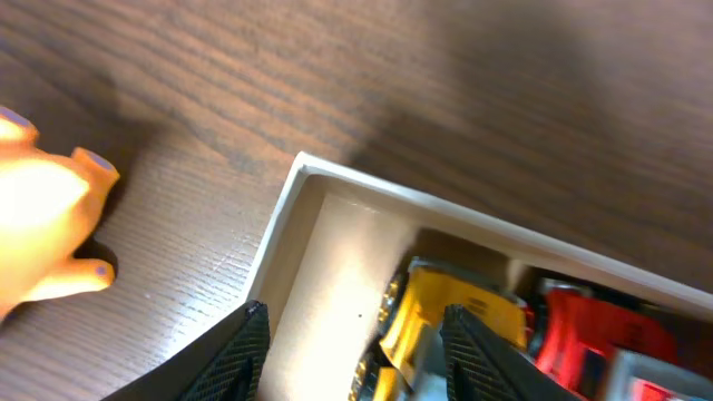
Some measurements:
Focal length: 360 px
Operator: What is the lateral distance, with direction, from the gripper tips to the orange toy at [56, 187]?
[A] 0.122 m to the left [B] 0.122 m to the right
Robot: A
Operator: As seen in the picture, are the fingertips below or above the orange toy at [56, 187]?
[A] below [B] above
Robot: A
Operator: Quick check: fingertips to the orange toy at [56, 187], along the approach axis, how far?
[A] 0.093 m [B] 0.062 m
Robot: B
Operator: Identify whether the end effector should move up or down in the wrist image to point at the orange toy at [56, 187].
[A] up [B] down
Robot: A
